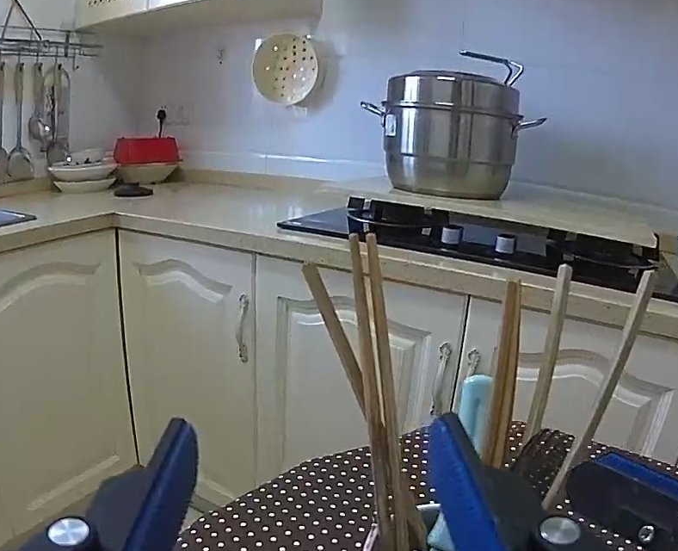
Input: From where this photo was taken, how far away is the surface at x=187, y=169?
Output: The camera is 162.4 centimeters from the surface at x=187, y=169.
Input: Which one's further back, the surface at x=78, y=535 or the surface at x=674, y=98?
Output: Looks like the surface at x=674, y=98.
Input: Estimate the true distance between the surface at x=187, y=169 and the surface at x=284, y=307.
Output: The distance is about 89.1 centimeters.
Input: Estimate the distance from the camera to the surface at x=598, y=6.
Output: Somewhere near 103.9 centimeters.
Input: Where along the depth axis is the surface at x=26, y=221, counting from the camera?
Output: Roughly 98.0 centimeters from the viewpoint.
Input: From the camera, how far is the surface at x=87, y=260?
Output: Somewhere near 106.7 centimeters.
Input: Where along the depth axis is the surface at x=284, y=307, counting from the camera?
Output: About 92.8 centimeters from the camera.
